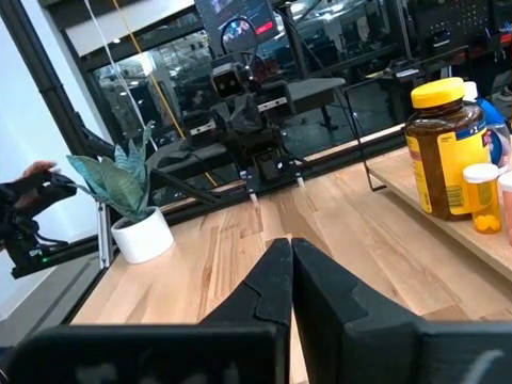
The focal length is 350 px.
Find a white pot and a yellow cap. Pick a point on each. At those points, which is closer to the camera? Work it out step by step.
White pot: pixel (144, 239), depth: about 63.2 cm
Yellow cap: pixel (443, 91), depth: about 31.9 cm
Comparison: 31.9 < 63.2
Closer to the camera: yellow cap
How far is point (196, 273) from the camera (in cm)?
53.7
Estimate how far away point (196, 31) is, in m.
3.45
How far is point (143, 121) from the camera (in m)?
3.69
